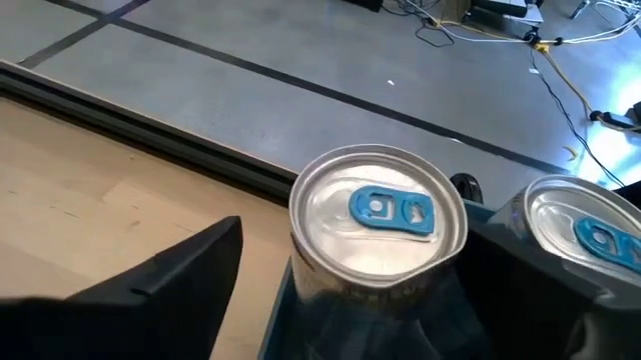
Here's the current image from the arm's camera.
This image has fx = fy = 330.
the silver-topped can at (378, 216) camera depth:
0.3 feet.
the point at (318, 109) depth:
5.5 feet.
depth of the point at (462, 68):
7.1 feet.
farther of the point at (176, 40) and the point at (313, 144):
The point at (176, 40).
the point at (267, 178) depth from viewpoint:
0.8 feet.
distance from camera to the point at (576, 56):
8.4 feet.
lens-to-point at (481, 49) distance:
7.8 feet.
